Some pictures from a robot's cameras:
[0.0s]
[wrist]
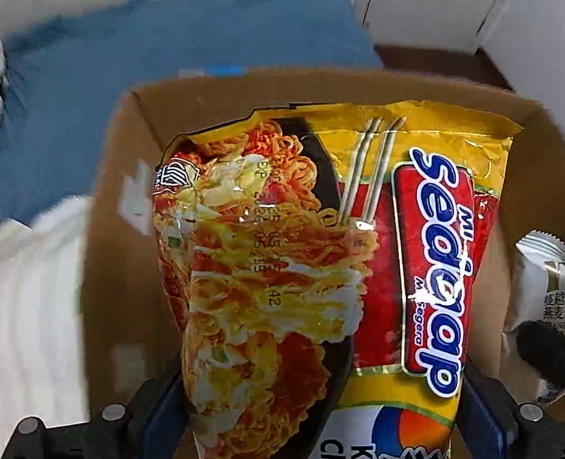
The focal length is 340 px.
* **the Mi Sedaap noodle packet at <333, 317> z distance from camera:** 80 mm.
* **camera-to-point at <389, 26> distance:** 1474 mm.
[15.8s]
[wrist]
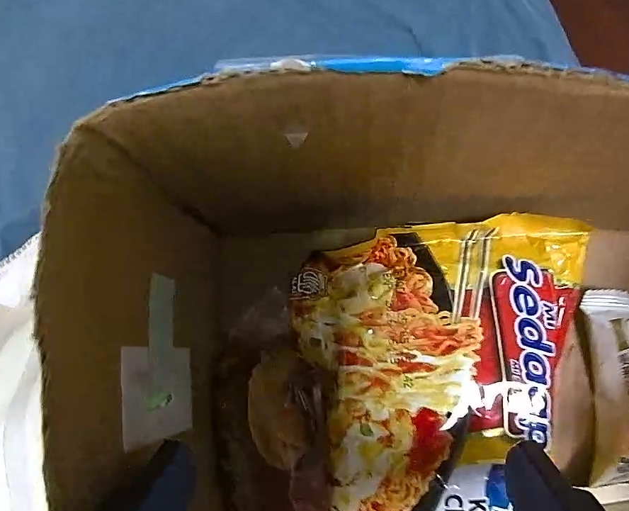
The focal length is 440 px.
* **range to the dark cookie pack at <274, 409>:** 133 mm.
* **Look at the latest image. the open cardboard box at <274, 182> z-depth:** 130 mm.
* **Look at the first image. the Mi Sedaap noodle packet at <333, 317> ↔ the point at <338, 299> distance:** 5 mm.
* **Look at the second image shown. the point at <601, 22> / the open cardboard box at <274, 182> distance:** 1672 mm.
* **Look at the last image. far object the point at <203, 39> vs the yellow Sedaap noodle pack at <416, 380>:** The point at <203, 39>.
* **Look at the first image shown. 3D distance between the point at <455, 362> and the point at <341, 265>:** 41 mm.
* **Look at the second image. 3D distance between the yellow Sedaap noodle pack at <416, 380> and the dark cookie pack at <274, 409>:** 47 mm.
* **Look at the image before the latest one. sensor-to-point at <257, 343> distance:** 81 mm.
